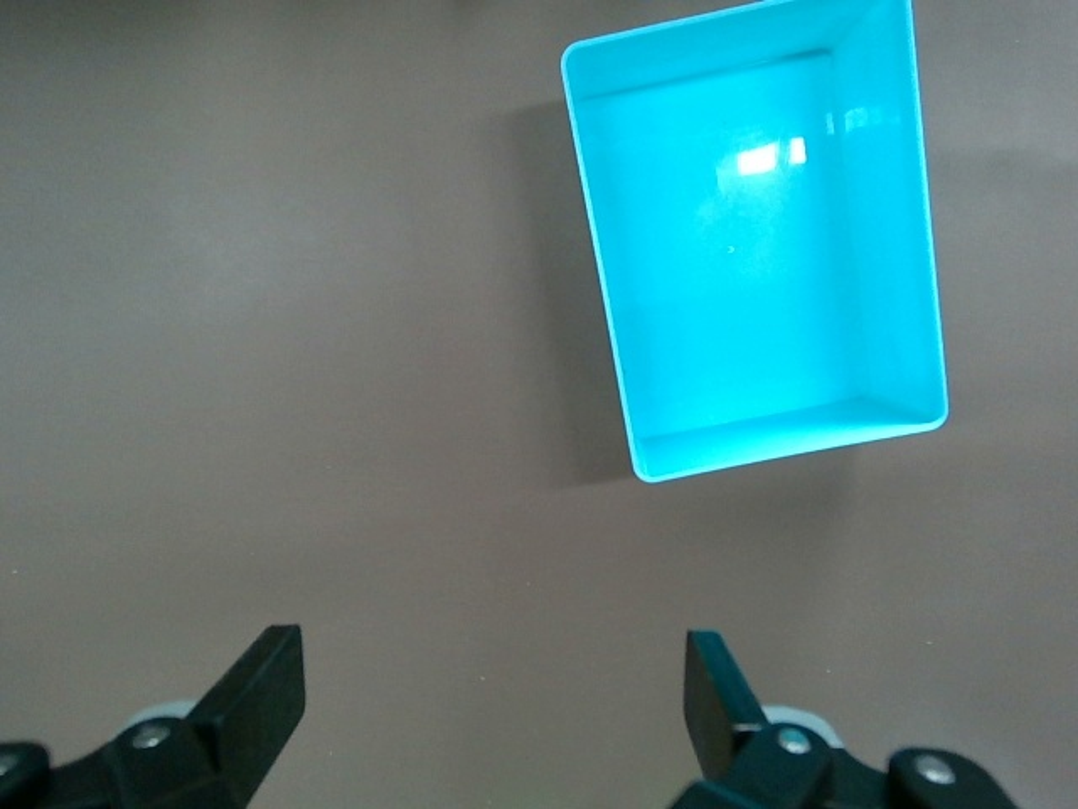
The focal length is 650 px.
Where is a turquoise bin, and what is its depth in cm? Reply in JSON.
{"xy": [750, 142], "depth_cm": 54.9}
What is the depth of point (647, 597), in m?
0.62
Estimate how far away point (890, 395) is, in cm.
54.7
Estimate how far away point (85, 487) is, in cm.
61.6
